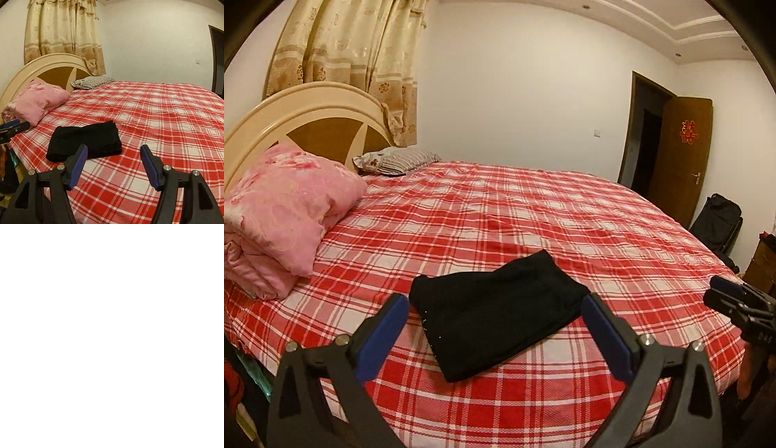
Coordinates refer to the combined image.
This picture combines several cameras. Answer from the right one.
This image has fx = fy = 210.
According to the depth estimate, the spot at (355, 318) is 27.1 cm from the camera.
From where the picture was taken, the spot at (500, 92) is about 191.5 cm away.
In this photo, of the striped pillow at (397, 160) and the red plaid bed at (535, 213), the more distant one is the striped pillow.
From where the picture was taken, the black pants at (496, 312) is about 30.3 cm away.
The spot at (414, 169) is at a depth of 114.5 cm.
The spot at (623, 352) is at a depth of 6.4 cm.
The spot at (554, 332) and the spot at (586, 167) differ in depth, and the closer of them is the spot at (554, 332).
